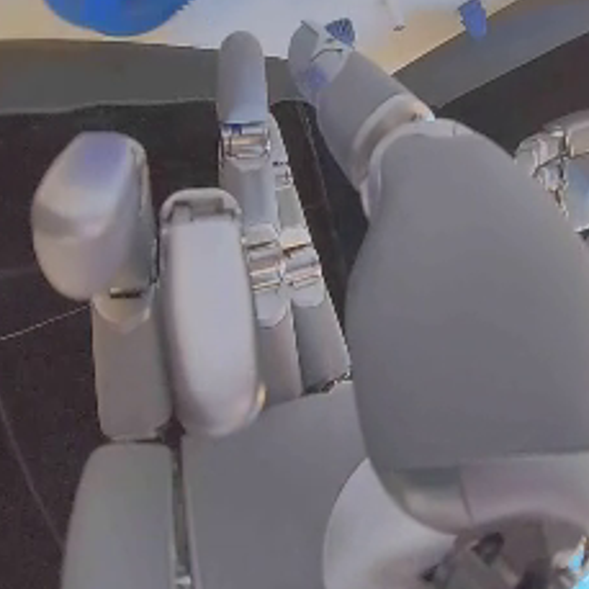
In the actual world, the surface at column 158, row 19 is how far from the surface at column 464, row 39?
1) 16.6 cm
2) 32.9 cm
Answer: 2) 32.9 cm
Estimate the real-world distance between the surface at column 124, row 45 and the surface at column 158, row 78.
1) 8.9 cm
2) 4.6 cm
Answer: 2) 4.6 cm
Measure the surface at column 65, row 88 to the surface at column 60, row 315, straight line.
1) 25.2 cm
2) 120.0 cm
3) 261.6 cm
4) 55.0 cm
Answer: 4) 55.0 cm
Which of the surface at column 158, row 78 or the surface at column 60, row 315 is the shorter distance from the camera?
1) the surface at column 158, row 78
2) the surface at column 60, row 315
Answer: 1) the surface at column 158, row 78
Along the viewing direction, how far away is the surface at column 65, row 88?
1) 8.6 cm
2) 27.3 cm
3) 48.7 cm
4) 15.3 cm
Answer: 4) 15.3 cm
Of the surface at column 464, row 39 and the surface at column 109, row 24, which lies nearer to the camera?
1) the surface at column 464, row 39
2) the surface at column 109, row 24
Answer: 2) the surface at column 109, row 24
